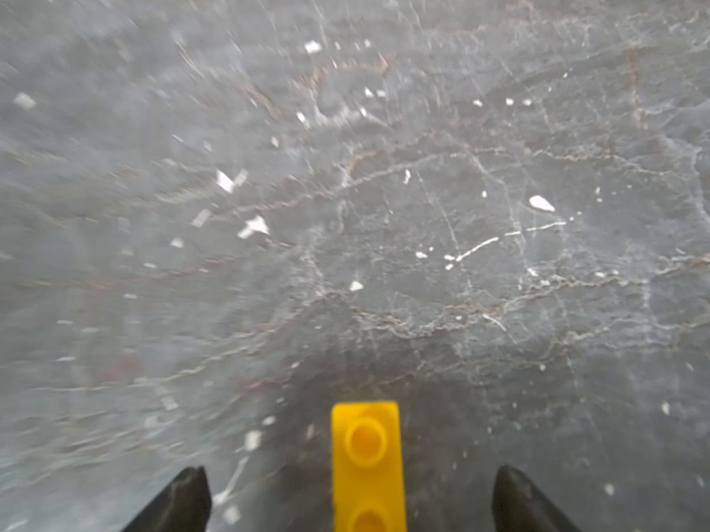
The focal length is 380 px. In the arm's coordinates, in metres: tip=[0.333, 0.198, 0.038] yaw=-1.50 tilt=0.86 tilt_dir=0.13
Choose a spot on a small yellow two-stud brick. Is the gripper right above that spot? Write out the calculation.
Small yellow two-stud brick: at (369, 490)
Where the gripper would land: (358, 484)
Gap right in the picture ≈ 0.004 m
Gap up in the picture ≈ 0.000 m
Picture right, in the arm's axes = (cos(yaw), sin(yaw)) = (cos(-1.50), sin(-1.50)) = (0.071, -0.997)
Picture up, in the arm's axes = (-sin(yaw), cos(yaw)) = (0.997, 0.071)
Move = gap right × picture right + gap up × picture up = 0.004 × (0.071, -0.997) + 0.000 × (0.997, 0.071) = (0.000, -0.004) m
Goal = tip + move = (0.333, 0.198) + (0.000, -0.004) = (0.333, 0.194) m
Distance to move = √(0.000² + (-0.004)²) = 0.004 m
Lined up (within 0.02 m)? 0.004 < 0.02, so yes
